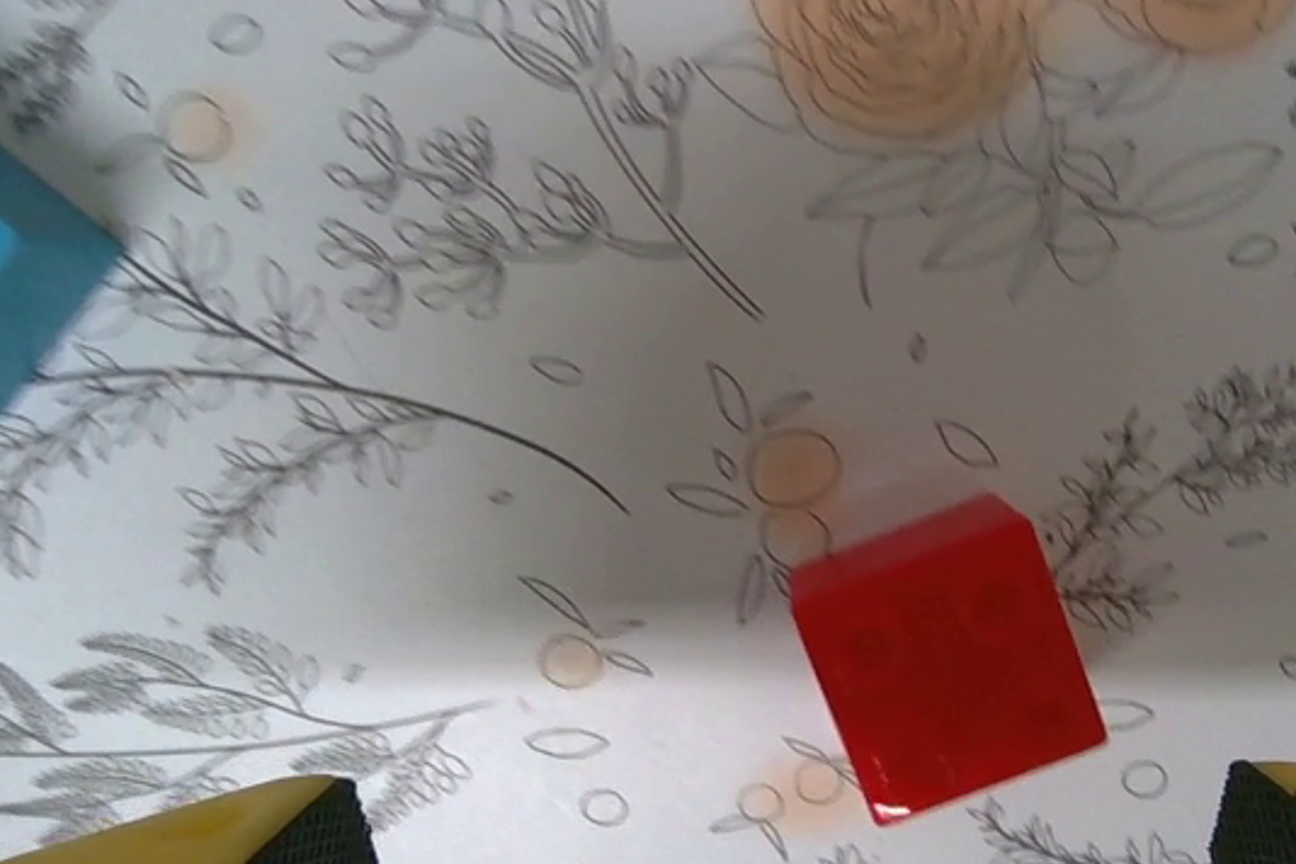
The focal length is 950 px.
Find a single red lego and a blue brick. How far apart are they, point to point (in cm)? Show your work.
Single red lego: at (945, 654), depth ≈ 11.6 cm
Blue brick: at (35, 273), depth ≈ 11.8 cm
Gap across the image ≈ 12.3 cm
Depth gap = 11.8 - 11.6 = 0.2 cm
Straight-line distance = √(gap across the image² + depth gap²) = √(12.3² + 0.2²) = 12.3 cm
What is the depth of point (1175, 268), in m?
0.130
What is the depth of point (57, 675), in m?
0.137
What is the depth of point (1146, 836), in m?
0.139
